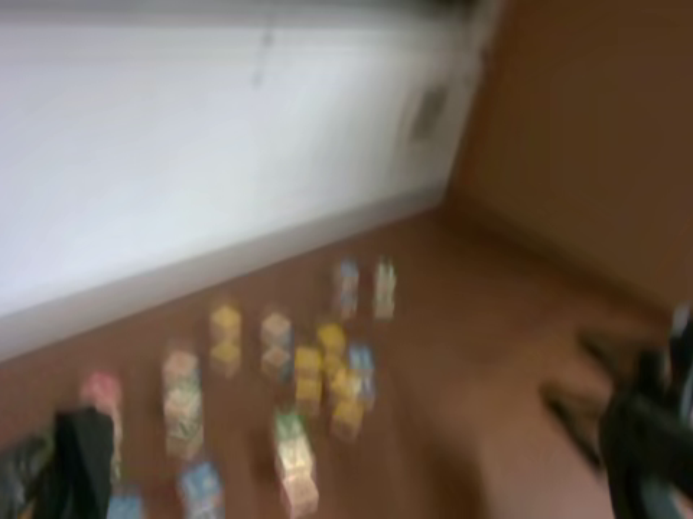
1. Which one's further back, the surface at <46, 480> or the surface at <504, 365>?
surface at <504, 365>
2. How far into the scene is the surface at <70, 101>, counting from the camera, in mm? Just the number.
515
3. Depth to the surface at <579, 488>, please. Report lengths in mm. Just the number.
541
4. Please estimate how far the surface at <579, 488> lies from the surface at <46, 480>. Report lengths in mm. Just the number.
610
